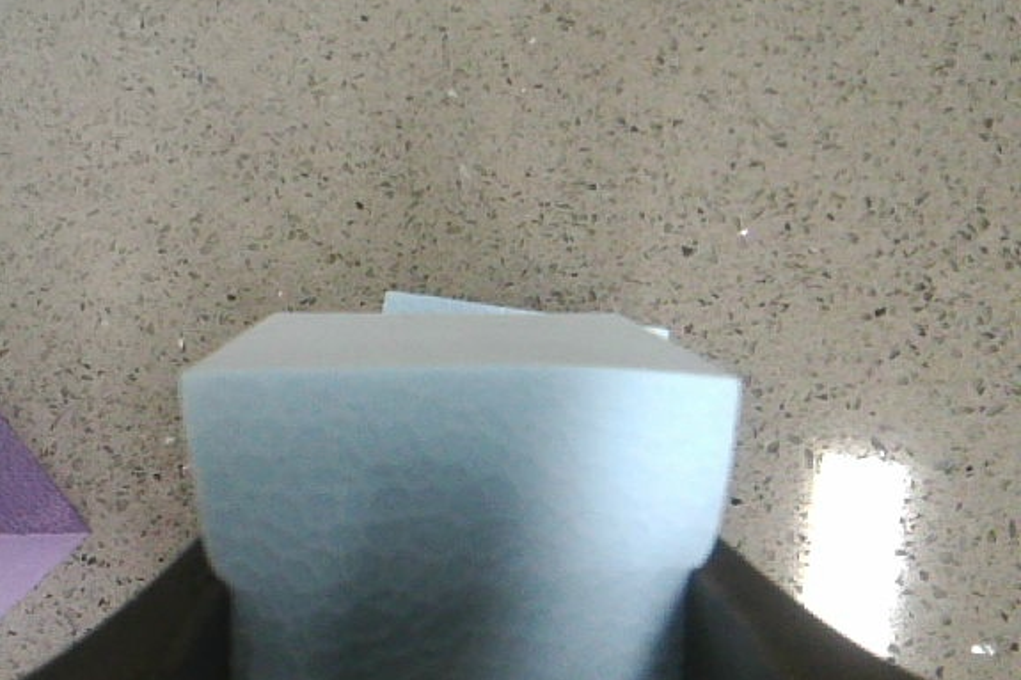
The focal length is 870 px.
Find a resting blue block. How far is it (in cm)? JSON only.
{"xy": [462, 508], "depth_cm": 9.2}
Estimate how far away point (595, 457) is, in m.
0.092
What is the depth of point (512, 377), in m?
0.088
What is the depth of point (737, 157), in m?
0.238
